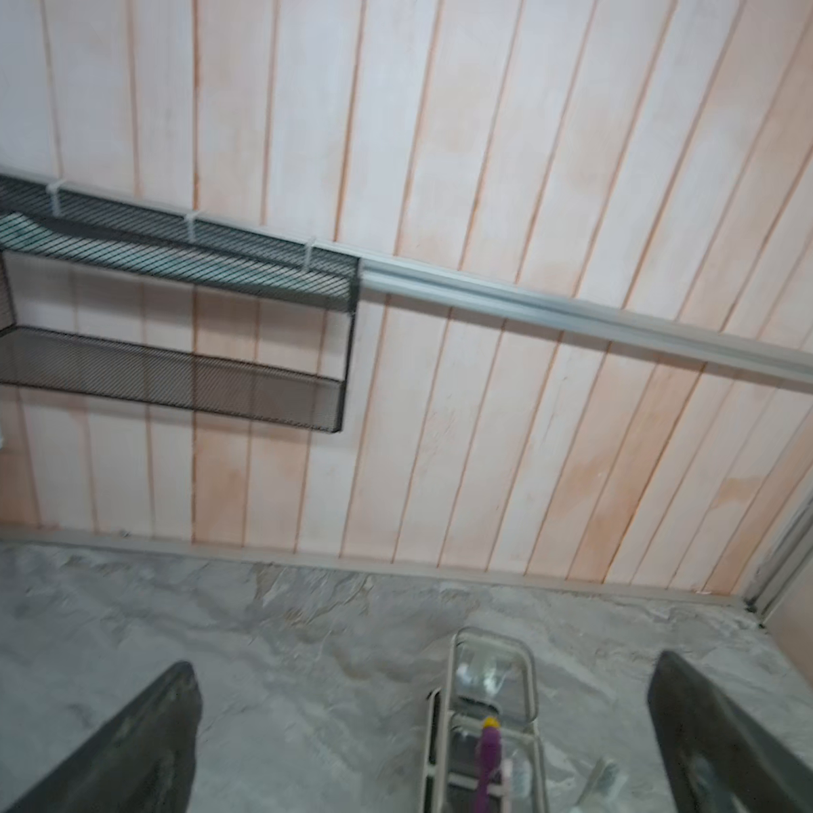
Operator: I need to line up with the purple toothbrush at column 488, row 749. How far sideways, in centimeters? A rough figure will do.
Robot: right by 4cm
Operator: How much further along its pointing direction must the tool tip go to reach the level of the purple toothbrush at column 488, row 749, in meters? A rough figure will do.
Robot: 0.10m
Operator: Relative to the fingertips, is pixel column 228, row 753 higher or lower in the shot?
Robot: lower
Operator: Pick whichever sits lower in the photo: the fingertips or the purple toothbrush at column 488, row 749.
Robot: the purple toothbrush at column 488, row 749
